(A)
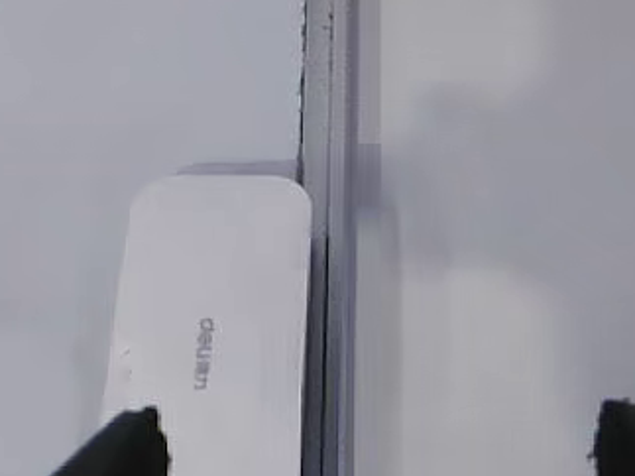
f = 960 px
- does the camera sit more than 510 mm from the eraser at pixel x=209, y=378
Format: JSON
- {"value": false}
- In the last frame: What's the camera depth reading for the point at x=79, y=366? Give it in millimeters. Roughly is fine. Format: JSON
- {"value_mm": 341}
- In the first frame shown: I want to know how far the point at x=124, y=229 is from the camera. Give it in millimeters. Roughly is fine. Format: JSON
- {"value_mm": 360}
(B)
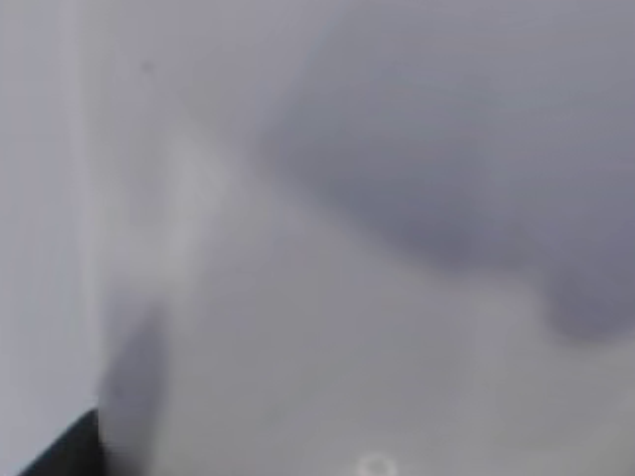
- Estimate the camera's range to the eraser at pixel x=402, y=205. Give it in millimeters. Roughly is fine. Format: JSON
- {"value_mm": 90}
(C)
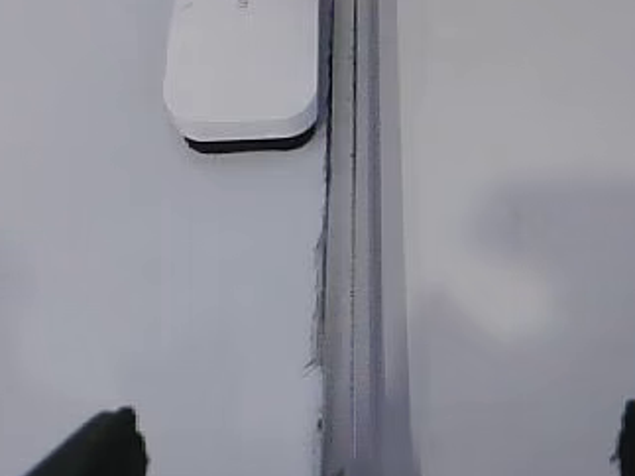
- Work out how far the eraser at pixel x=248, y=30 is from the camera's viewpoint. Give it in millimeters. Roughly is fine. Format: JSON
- {"value_mm": 409}
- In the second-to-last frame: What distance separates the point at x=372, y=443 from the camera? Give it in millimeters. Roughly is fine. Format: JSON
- {"value_mm": 98}
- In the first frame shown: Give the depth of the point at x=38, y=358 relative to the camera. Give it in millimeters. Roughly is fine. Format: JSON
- {"value_mm": 343}
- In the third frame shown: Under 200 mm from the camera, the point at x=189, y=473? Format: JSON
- {"value": false}
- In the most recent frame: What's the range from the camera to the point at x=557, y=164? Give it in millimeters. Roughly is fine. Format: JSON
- {"value_mm": 396}
